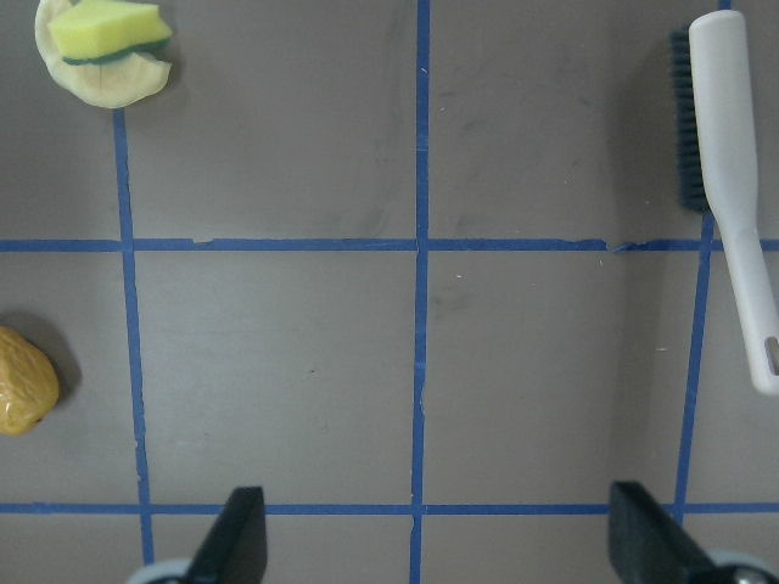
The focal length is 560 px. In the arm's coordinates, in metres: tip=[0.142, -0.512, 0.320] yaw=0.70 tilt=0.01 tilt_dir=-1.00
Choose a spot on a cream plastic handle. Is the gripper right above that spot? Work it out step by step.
Cream plastic handle: pixel (718, 33)
Going straight down, the gripper lands at: (408, 319)
Error right in the picture ≈ 0.220 m
Error up in the picture ≈ 0.210 m
Picture right, in the arm's axes = (cos(yaw), sin(yaw)) = (cos(0.70), sin(0.70)) = (0.765, 0.644)
Picture up, in the arm's axes = (-sin(yaw), cos(yaw)) = (-0.644, 0.765)
Move = error right * picture right + error up * picture up = 0.220 * (0.765, 0.644) + 0.210 * (-0.644, 0.765) = (0.033, 0.302) m
Goal = tip + move = (0.142, -0.512) + (0.033, 0.302) = (0.175, -0.210) m
Length of the move = sqrt(0.033^2 + 0.302^2) = 0.304 m
Lined up (within 0.02 m)? 0.304 >= 0.02, so no
